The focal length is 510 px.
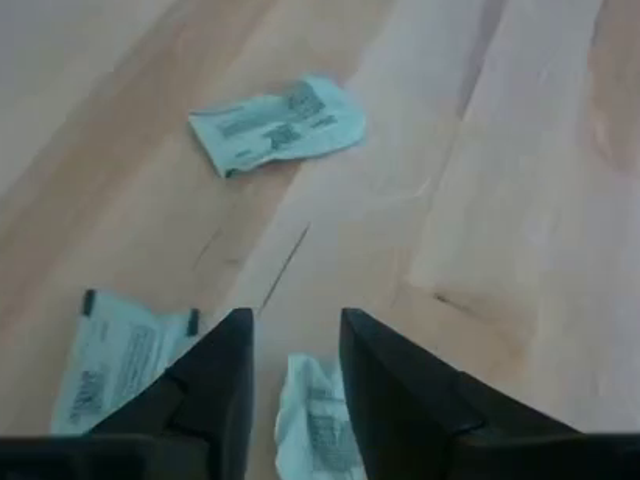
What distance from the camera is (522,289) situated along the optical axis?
17.4 cm

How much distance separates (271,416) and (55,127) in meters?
0.112

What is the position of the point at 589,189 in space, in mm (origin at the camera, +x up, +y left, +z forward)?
(19, -102, 206)

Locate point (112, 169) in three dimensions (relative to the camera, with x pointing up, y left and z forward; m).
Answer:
(0.022, 0.065, 0.153)

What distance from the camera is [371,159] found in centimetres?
18.3

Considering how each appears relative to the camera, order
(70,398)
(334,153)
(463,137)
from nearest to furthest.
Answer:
(70,398), (334,153), (463,137)

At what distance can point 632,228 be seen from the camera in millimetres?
202

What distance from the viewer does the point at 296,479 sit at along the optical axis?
12.2 cm

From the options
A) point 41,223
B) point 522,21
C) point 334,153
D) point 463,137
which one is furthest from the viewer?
point 522,21

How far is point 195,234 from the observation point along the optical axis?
0.150 m

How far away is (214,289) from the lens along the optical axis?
0.143 m

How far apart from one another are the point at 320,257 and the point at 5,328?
90 millimetres

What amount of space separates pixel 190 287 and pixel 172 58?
0.300 ft

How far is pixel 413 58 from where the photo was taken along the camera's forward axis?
217 mm

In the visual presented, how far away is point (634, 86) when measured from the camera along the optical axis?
0.248 meters

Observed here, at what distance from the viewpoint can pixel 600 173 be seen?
0.696 ft

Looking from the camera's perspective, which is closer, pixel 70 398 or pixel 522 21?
pixel 70 398

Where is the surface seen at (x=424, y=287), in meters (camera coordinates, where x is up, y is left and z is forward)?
(-0.015, -0.032, 0.163)

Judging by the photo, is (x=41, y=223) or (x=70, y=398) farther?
(x=41, y=223)

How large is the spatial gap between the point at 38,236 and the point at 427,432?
118 millimetres

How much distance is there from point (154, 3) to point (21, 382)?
149mm

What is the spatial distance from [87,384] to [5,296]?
0.116 feet
